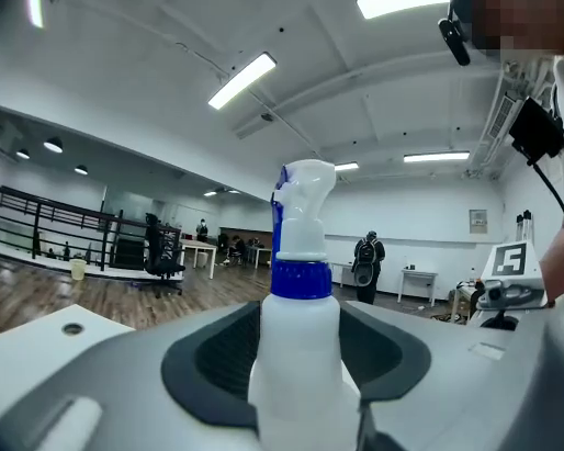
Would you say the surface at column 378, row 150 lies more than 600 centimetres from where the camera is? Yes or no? no
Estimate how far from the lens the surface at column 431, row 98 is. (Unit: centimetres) 141.8 centimetres
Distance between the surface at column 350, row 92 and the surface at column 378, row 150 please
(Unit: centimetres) 135.6 centimetres
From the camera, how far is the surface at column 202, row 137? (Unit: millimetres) 2861 millimetres
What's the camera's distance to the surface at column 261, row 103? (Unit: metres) 1.919 metres
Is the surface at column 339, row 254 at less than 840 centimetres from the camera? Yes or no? yes
